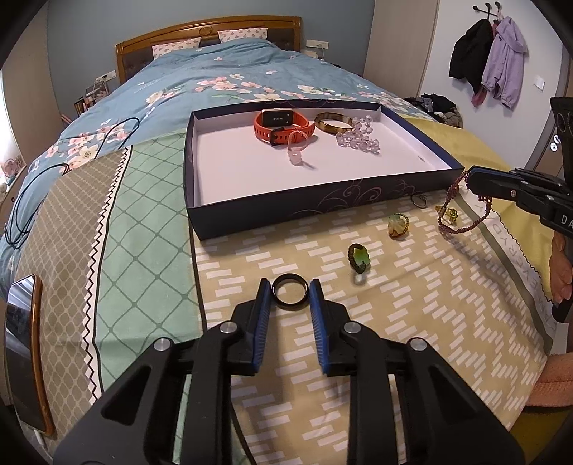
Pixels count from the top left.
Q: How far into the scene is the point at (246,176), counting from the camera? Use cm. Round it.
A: 20
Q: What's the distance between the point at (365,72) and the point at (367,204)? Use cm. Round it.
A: 280
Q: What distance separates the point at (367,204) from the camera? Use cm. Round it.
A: 18
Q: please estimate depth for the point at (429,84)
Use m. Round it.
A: 1.33
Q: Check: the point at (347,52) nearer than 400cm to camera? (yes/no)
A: Yes.
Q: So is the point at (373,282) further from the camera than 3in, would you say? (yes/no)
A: Yes.
